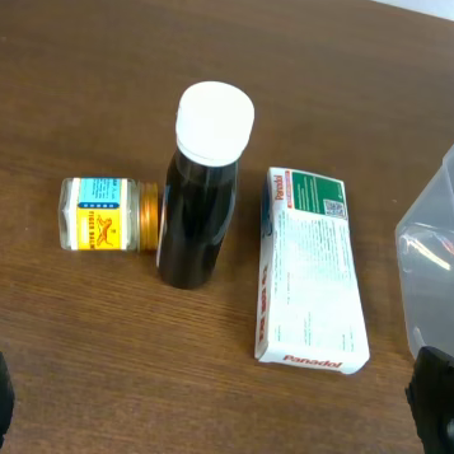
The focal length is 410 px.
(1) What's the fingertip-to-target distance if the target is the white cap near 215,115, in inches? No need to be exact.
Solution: The gap from the gripper tips to the white cap near 215,115 is around 4 in.
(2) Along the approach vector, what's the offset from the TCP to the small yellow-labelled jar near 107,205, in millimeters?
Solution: Depth-wise, along the approach, the small yellow-labelled jar near 107,205 lies in front of the fingers by 124 mm.
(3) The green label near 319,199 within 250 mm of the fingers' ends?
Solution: yep
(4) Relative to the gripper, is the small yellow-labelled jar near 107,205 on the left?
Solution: yep
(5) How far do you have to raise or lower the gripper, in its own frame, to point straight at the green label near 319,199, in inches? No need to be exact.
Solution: The TCP, moving up or down in the gripper's own frame to center on the green label near 319,199, needs to go 1 in down.
